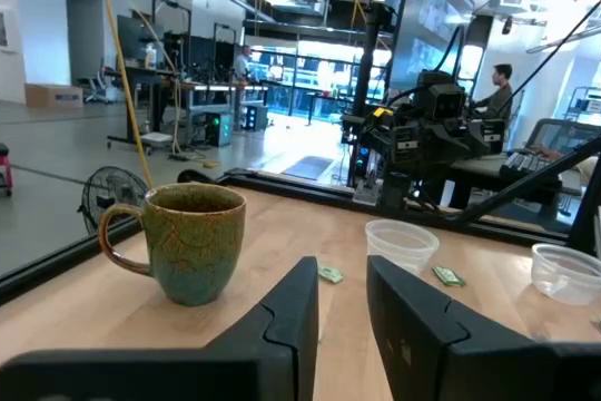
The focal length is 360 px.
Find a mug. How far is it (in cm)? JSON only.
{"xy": [190, 216], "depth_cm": 34.1}
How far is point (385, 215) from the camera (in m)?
0.765
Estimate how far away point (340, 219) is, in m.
0.721
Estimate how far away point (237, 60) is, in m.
5.217
